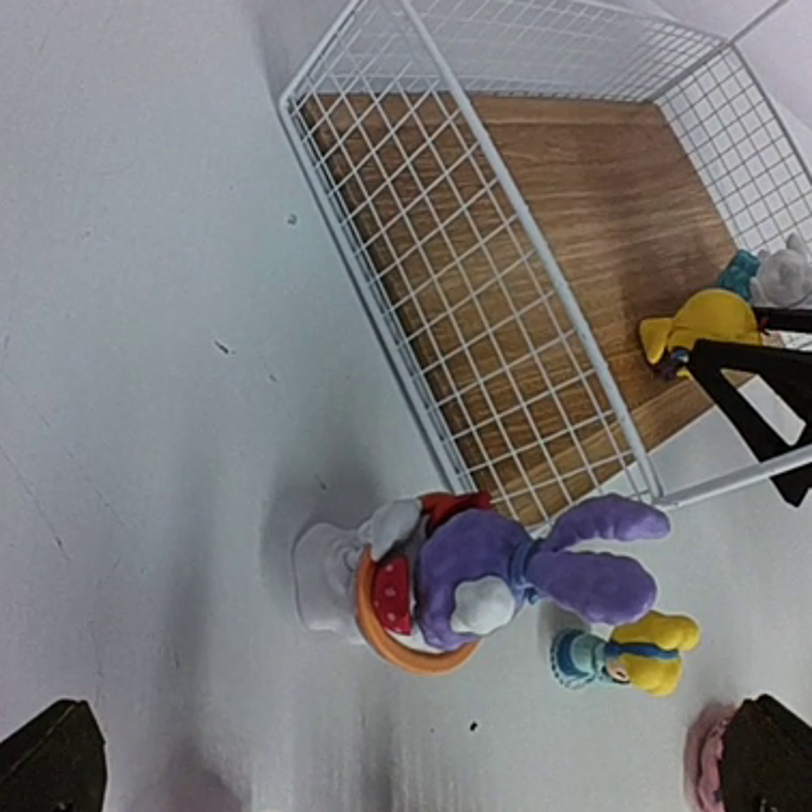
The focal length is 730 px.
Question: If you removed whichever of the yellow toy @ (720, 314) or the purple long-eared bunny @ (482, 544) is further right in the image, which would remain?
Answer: The purple long-eared bunny

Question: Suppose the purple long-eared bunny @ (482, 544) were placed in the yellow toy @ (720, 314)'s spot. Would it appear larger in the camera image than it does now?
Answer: No

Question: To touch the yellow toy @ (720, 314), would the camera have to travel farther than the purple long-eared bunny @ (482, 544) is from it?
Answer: Yes

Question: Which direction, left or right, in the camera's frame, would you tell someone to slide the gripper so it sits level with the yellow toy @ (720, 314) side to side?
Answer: Right

